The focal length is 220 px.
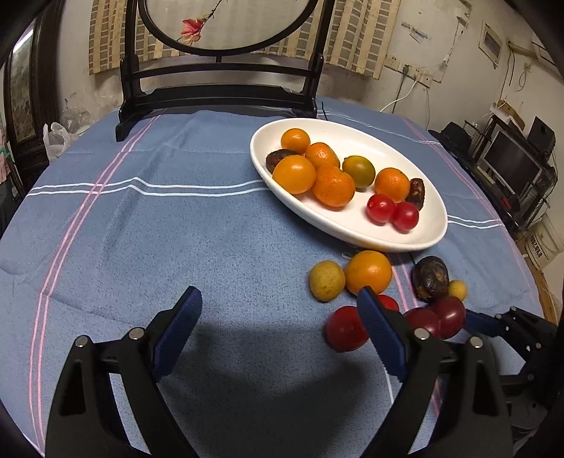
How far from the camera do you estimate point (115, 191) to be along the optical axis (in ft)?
0.61

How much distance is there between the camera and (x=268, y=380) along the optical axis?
0.361 feet

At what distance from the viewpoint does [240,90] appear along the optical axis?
32.4cm

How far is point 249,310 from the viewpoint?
0.458ft

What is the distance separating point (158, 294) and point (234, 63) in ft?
1.17

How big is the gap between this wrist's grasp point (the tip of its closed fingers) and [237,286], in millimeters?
35

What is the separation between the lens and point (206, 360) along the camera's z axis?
11.2 cm

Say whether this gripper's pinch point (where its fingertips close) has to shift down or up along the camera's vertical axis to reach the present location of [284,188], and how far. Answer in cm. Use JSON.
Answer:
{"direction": "up", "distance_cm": 7.2}

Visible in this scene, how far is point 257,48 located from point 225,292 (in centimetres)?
37.0

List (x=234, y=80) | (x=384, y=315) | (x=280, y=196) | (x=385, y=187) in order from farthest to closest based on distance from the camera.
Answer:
(x=234, y=80) > (x=385, y=187) > (x=280, y=196) > (x=384, y=315)

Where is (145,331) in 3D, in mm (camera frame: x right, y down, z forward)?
(-53, 40, 68)

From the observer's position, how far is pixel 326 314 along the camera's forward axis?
0.15 m

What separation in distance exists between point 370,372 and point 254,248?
0.430 ft

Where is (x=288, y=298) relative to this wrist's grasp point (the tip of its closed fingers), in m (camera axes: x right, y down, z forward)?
(0.008, 0.013, 0.020)

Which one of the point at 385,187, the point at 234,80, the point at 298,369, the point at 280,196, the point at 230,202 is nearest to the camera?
the point at 298,369

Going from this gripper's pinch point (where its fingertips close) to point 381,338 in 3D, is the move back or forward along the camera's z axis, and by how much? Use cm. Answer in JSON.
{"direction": "back", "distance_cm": 5.3}

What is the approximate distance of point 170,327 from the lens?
2.90 inches

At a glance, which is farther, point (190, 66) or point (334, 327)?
point (190, 66)

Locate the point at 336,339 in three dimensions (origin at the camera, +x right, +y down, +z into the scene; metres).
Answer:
(0.035, 0.066, 0.117)

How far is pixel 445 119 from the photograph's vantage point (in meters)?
0.95

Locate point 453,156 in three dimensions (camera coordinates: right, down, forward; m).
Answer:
(1.032, -0.441, 0.907)

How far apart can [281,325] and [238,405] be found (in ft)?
0.20

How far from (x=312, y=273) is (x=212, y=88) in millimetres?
358

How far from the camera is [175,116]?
32.2cm

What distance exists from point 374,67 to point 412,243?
939mm

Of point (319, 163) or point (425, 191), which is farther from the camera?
point (425, 191)
